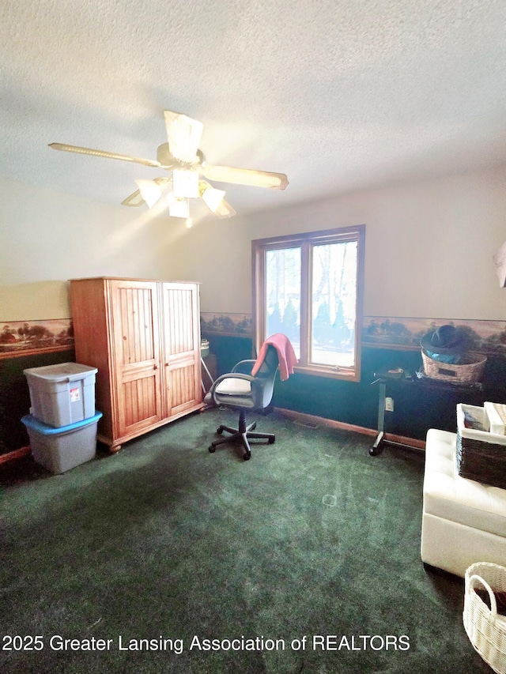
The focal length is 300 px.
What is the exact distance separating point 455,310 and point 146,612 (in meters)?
2.99

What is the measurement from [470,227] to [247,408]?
2.46 metres

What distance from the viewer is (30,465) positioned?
8.52ft

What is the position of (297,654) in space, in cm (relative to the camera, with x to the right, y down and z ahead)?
(18, 131, 122)

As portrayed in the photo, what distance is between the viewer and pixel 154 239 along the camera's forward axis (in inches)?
156

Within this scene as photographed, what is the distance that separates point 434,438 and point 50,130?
10.6 ft

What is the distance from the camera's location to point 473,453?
62.3 inches

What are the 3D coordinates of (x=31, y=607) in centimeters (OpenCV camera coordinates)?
(-104, 127, 139)

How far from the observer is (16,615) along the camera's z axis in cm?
136

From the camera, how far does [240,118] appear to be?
1.69 metres

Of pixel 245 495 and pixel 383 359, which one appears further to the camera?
pixel 383 359

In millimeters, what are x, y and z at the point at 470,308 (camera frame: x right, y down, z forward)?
(1868, -244, 2539)

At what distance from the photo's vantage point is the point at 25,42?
3.89 ft

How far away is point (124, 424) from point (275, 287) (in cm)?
229

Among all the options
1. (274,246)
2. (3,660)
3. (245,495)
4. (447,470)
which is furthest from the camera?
(274,246)

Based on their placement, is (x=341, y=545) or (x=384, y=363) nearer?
(x=341, y=545)

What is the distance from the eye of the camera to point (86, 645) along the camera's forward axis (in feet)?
4.10

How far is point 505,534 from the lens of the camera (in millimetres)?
1387

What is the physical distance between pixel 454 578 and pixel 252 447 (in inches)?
67.1

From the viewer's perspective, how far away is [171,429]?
10.7 feet

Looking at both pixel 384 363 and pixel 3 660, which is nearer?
pixel 3 660

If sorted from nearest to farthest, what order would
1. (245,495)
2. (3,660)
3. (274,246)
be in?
(3,660) < (245,495) < (274,246)

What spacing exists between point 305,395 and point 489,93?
2840 millimetres
